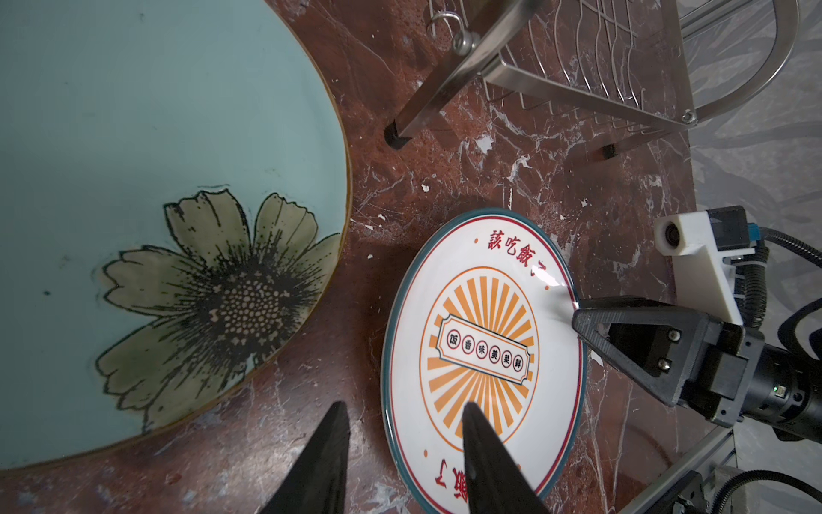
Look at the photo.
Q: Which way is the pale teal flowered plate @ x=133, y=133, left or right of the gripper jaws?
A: Left, I think.
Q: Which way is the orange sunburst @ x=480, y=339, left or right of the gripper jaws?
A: Right, I think.
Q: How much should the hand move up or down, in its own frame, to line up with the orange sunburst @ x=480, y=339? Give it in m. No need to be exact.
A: Shift 0.06 metres down.
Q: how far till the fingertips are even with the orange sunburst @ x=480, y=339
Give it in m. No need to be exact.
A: That'd be 0.10 metres.
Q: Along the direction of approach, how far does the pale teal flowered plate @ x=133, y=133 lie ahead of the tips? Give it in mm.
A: 69 millimetres in the pointing direction.
